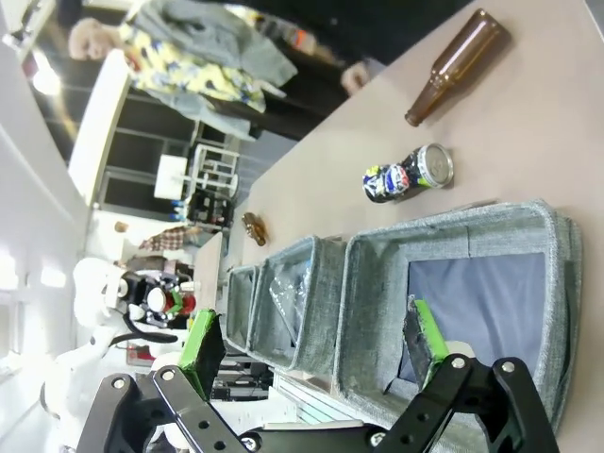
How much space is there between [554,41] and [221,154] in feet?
18.345

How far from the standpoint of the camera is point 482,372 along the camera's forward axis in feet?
0.330

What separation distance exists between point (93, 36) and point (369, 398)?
140.1 centimetres

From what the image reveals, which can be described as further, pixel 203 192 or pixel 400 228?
pixel 203 192

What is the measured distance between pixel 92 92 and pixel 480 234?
20.597 feet

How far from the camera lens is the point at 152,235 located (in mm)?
5116

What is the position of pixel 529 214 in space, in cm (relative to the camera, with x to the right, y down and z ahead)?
(18.1, -1.5, 23.1)

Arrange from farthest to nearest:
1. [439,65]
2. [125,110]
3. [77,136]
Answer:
1. [125,110]
2. [77,136]
3. [439,65]

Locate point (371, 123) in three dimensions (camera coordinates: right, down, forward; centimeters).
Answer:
(12.5, -20.0, 59.4)

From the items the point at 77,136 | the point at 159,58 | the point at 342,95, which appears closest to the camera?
the point at 159,58

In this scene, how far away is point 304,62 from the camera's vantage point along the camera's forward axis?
3.806ft

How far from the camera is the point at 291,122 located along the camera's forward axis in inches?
49.71

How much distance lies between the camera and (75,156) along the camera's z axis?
4.538m

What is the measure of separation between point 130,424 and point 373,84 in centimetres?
64.9

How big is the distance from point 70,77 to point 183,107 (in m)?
4.843

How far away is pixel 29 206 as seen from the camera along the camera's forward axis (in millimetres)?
2677

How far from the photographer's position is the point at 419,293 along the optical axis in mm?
423

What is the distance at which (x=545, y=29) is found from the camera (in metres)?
0.270

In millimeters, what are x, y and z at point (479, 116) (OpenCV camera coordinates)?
(220, -144, 369)

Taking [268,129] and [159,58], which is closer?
[159,58]

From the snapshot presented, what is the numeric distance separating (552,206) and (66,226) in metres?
4.846

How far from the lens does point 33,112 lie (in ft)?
8.218
